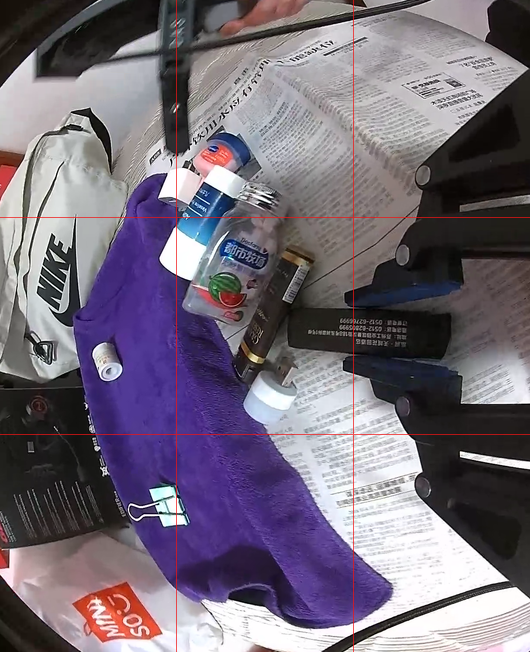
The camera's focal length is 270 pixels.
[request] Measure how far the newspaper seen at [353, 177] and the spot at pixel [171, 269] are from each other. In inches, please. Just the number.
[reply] 4.9
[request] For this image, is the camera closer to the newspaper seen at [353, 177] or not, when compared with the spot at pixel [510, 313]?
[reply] No
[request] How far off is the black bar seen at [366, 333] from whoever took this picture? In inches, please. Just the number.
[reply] 4.3
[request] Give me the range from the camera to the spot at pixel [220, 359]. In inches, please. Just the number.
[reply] 6.2
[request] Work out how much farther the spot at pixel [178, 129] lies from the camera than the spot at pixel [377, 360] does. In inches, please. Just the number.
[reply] 1.6
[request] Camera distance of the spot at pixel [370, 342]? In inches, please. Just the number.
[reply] 4.2
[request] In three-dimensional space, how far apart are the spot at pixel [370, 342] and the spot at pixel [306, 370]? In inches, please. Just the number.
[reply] 1.7
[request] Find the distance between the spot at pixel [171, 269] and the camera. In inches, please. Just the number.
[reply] 6.4
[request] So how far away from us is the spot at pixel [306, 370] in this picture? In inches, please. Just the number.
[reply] 5.5
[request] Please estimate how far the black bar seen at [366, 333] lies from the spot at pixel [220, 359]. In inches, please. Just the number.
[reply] 3.4
